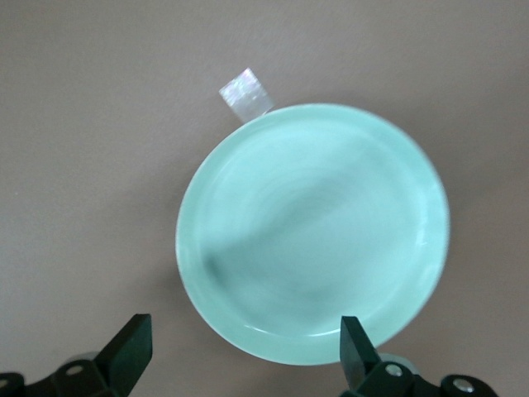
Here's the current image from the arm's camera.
Question: to reach the green plate at (312, 218) the gripper should move how much each direction in its frame
Report lengths in cm. Return JSON. Use signs: + is right and up and forward.
Answer: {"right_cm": 4.3, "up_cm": 4.4, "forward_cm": 6.9}

